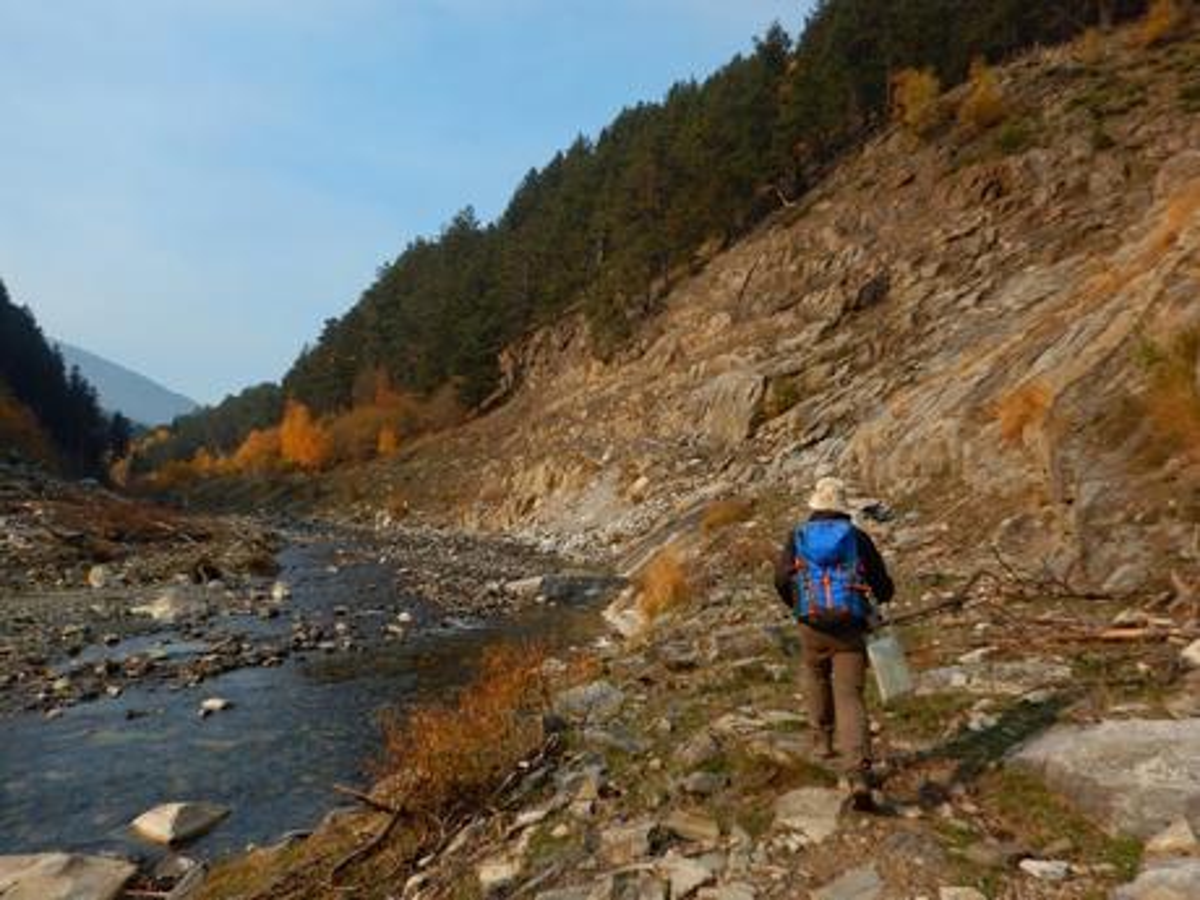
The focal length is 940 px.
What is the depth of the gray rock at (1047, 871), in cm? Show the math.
Endpoints: (1018, 867), (1070, 870)
Real size ≈ 34.6 cm
Size in pixels = √((1070 − 1018)² + (870 − 867)²) = 52 px
Distance = focal length × real size / size in pixels = 940 × 34.6 / 52 = 625.5 cm
